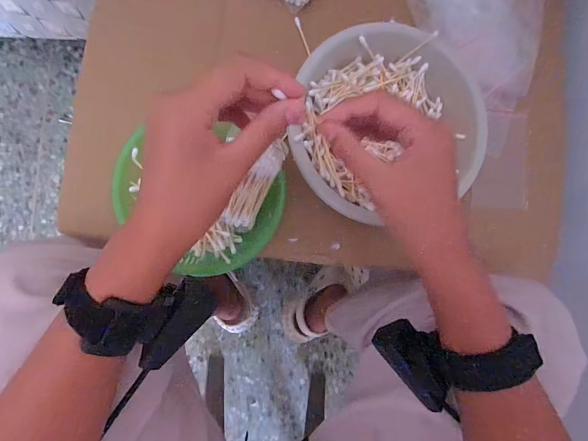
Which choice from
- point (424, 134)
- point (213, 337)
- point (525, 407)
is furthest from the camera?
point (213, 337)

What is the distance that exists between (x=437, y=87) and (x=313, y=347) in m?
0.64

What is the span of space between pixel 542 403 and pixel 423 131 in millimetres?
208

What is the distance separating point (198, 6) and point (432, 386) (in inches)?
17.95

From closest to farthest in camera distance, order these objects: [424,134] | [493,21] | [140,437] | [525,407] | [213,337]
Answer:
[424,134]
[525,407]
[140,437]
[493,21]
[213,337]

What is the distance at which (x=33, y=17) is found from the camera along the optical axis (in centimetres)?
64.7

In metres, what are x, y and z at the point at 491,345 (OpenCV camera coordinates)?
(0.131, 0.083, 0.212)

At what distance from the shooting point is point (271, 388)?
766mm

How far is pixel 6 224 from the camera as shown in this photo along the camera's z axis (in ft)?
2.41

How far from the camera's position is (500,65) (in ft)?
1.24

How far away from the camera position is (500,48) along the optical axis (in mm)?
377

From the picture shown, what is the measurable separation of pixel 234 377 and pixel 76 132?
628 millimetres

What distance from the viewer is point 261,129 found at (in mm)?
189

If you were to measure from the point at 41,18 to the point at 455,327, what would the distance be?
907 millimetres

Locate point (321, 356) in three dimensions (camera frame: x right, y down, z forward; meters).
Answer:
(0.066, 0.333, 0.782)

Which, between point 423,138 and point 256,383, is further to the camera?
point 256,383

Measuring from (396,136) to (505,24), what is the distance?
31.7 centimetres

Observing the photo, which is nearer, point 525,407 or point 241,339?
point 525,407

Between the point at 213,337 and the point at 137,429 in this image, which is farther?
the point at 213,337

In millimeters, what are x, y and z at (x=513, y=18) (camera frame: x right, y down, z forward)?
(267, -246, 388)

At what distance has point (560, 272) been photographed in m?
0.45

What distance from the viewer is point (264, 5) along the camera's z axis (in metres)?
0.38

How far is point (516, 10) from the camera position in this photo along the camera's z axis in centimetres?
39.1
